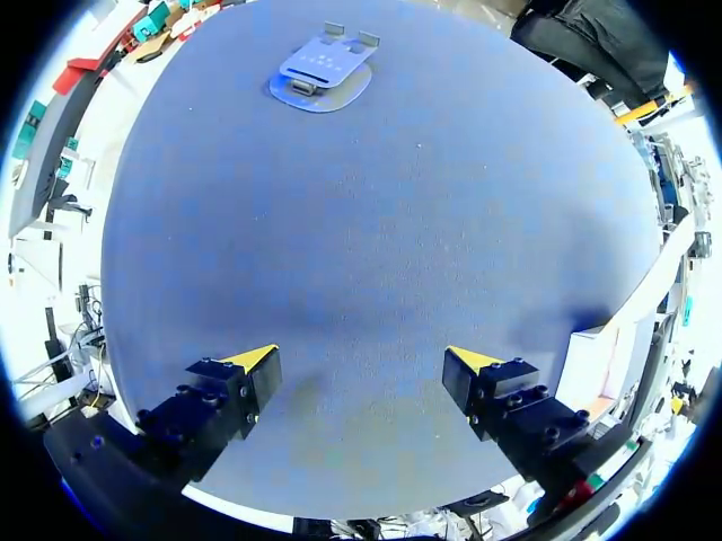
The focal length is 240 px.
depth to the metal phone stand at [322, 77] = 0.143 meters
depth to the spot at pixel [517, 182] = 0.180 meters
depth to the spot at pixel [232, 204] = 0.153 meters
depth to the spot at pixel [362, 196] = 0.164 meters
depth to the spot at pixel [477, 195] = 0.175 meters
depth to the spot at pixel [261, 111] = 0.156 meters
